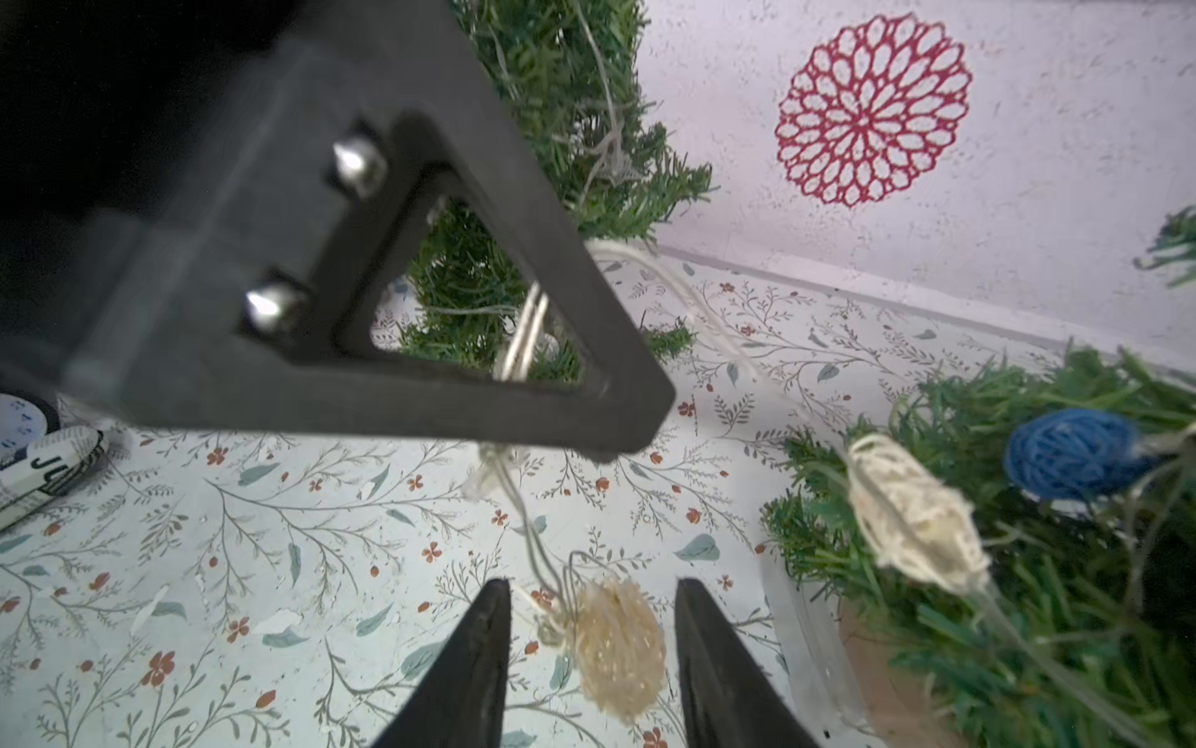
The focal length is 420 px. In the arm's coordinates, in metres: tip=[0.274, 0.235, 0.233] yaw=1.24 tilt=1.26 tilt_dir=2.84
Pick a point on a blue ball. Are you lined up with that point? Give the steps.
Blue ball: pixel (1073, 455)
Going straight down, the gripper lands at: (619, 741)
Error right in the image ≈ 0.143 m
Error up in the image ≈ 0.041 m
Image right, in the arm's axes = (cos(yaw), sin(yaw)) = (cos(1.24), sin(1.24)) = (0.325, 0.946)
Image up, in the arm's axes = (-sin(yaw), cos(yaw)) = (-0.946, 0.325)
Move = error right * image right + error up * image up = 0.143 * (0.325, 0.946) + 0.041 * (-0.946, 0.325) = (0.008, 0.149) m
New position = tip + move = (0.274, 0.235) + (0.008, 0.149) = (0.282, 0.384) m
Length of the move = sqrt(0.008^2 + 0.149^2) = 0.149 m
Lined up (within 0.02 m)? 0.149 >= 0.02, so no
